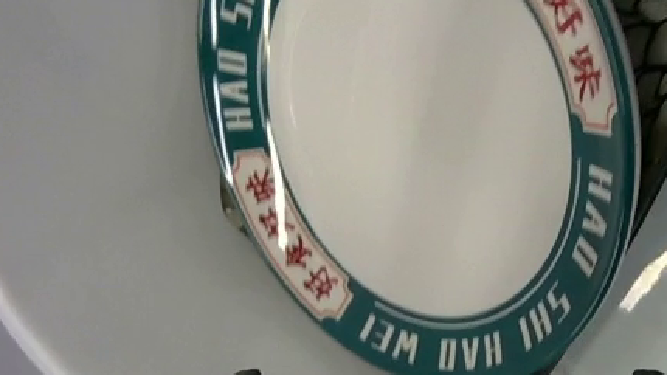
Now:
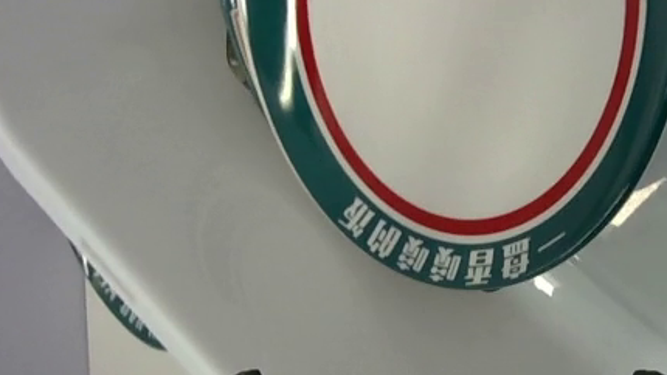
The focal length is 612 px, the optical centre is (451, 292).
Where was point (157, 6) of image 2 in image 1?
[152, 173]
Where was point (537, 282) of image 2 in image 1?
out of view
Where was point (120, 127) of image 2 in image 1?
[122, 295]
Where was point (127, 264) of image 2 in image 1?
out of view
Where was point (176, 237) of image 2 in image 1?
out of view
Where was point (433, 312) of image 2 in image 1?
out of view
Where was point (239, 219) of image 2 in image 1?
out of view
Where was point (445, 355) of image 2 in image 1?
out of view
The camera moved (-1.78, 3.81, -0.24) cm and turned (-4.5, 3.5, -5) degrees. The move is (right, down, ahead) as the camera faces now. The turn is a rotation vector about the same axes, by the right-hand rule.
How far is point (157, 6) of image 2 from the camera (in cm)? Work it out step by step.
Same point in image 1: (152, 173)
Lens distortion: small
Corrected for the turn = (152, 173) rotated by (4.5, -3.5, 5) degrees = (112, 89)
Disparity in y = 89 - 6 = 83 px
Pixels from centre = 89 - 292 = -203 px
Depth = (focal length * move down - pixels from centre * move ahead) / disparity = (612 * 3.81 - (-203) * (-0.24)) / 83 = (2331.72 - 48.72) / 83 = 2283 / 83 = 27.5 cm
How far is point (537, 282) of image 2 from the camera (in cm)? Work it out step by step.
Same point in image 1: out of view, so can't triangulate
Estimated depth ≈ 29.2 cm
